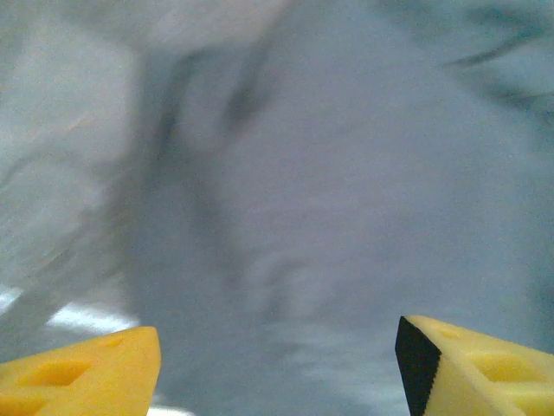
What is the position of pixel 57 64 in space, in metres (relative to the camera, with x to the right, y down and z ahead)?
(-0.120, -0.080, 0.188)

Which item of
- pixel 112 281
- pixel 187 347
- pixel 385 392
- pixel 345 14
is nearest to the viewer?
pixel 112 281

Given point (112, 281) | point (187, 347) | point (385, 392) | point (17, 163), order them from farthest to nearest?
point (385, 392)
point (187, 347)
point (112, 281)
point (17, 163)

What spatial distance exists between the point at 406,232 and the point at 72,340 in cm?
26.1

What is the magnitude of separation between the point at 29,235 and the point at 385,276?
0.26 m

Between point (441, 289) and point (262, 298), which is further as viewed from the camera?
point (441, 289)

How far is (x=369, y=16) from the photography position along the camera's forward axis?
0.862ft

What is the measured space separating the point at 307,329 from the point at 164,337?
0.11 m

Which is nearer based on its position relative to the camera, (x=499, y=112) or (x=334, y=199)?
(x=334, y=199)

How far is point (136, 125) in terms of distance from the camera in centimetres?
20.6

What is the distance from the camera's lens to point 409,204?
29.4 cm

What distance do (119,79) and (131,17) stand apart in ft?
0.12

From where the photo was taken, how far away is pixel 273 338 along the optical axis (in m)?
0.26

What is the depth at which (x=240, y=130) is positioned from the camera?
23.1 cm

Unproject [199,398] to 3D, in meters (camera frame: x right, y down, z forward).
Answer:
(-0.051, 0.133, 0.237)

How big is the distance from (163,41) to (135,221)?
112 mm

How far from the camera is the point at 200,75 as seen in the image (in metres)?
0.22

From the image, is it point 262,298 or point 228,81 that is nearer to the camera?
point 228,81

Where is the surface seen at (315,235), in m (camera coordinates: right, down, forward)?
(0.033, 0.020, 0.261)

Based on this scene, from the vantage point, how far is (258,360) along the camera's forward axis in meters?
0.25

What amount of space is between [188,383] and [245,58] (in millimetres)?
225

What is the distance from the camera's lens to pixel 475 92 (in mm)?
315

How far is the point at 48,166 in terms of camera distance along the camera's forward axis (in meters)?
0.19
